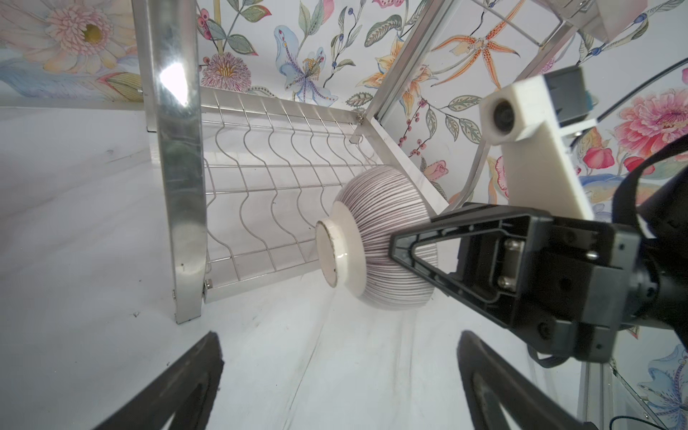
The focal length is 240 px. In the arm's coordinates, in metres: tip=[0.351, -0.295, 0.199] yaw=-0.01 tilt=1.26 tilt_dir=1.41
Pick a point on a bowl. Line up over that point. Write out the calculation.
Bowl: at (380, 238)
Where the gripper would land: (248, 409)
Error right in the image ≈ 0.031 m
Error up in the image ≈ 0.064 m
Image right, in the arm's axes = (cos(yaw), sin(yaw)) = (cos(-0.01), sin(-0.01)) = (1.000, -0.010)
Image up, in the arm's axes = (-sin(yaw), cos(yaw)) = (0.010, 1.000)
Move = error right × image right + error up × image up = 0.031 × (1.000, -0.010) + 0.064 × (0.010, 1.000) = (0.032, 0.064) m
Target = tip + move = (0.351, -0.295) + (0.032, 0.064) = (0.383, -0.231) m
Length of the move = √(0.032² + 0.064²) = 0.072 m
Lined up to begin with (within 0.02 m)? 0.072 ≥ 0.02, so no
